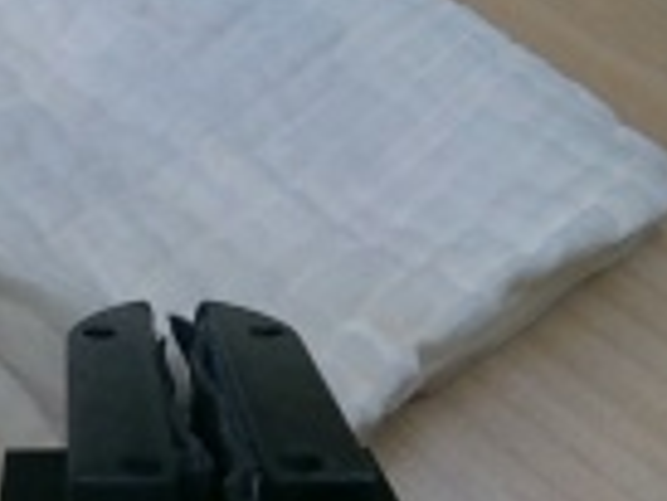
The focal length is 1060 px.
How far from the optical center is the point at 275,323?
99 mm

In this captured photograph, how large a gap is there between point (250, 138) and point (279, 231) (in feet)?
0.063

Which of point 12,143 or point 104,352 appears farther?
point 12,143

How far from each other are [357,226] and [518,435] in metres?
0.040

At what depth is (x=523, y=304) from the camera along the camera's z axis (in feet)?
0.570

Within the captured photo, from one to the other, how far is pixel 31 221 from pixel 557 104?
91 mm

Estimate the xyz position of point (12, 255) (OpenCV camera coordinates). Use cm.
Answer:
(-5.1, 0.1, 16.2)

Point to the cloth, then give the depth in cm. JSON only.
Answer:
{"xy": [104, 2], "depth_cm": 19.6}

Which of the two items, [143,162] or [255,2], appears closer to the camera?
[143,162]

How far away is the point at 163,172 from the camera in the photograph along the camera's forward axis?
0.581 ft

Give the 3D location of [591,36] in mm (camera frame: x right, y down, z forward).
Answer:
(46, -40, 218)

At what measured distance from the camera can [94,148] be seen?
17.7 centimetres

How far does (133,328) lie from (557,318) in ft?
0.319

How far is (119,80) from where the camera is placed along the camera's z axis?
0.612ft

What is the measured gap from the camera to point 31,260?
0.162m

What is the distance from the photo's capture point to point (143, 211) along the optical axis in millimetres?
172

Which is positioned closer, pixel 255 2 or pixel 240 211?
pixel 240 211

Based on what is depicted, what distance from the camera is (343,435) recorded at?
0.081 metres
